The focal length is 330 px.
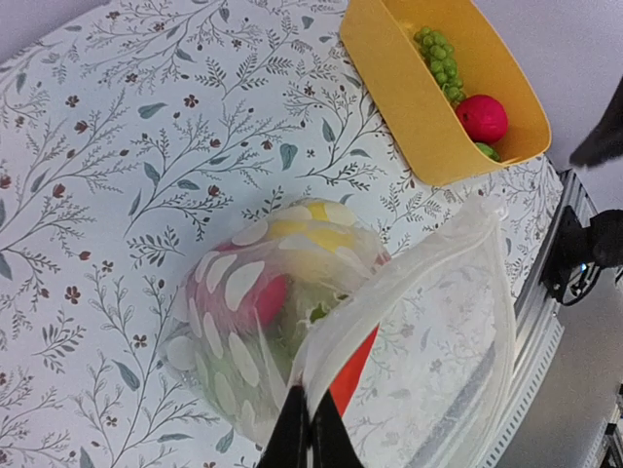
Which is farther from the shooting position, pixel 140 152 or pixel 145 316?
pixel 140 152

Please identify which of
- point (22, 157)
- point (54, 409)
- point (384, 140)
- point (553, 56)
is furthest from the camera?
point (553, 56)

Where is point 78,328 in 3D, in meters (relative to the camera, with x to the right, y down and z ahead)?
(-0.214, 0.091, 0.249)

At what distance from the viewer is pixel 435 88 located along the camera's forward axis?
0.292 m

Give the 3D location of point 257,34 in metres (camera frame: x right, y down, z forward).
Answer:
(-0.067, -0.256, 0.382)

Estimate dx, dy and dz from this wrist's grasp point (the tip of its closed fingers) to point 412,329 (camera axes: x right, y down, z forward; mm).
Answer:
(115, 58, 252)

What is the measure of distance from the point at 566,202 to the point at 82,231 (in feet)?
2.544

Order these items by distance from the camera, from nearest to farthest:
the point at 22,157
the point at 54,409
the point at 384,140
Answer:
the point at 54,409
the point at 22,157
the point at 384,140

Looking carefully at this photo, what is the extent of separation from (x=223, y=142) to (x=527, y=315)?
483 mm

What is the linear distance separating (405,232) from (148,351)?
302 millimetres

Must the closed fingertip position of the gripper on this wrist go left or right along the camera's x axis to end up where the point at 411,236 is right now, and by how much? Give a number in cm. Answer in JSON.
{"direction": "right", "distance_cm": 12.1}

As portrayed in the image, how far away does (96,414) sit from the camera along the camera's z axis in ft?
0.767

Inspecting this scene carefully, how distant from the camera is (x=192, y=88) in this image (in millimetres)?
337

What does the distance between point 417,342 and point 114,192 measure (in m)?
0.357

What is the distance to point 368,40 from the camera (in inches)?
13.99

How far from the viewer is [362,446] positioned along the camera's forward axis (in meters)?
0.301

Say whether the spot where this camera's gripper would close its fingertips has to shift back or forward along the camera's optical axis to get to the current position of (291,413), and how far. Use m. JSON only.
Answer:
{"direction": "back", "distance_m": 0.019}

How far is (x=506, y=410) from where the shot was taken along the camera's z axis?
0.368m

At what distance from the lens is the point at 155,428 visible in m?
0.249

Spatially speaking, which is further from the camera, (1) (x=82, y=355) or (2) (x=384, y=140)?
(2) (x=384, y=140)

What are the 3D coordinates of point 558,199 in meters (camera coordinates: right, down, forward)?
(0.482, -0.059, 0.515)

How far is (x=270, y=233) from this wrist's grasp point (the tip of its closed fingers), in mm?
163

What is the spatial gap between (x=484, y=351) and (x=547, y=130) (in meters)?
0.309

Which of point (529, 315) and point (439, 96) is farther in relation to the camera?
point (529, 315)

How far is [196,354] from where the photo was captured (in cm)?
26.3

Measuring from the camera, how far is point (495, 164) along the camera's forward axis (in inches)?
11.62

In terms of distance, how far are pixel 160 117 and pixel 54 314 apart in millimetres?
228
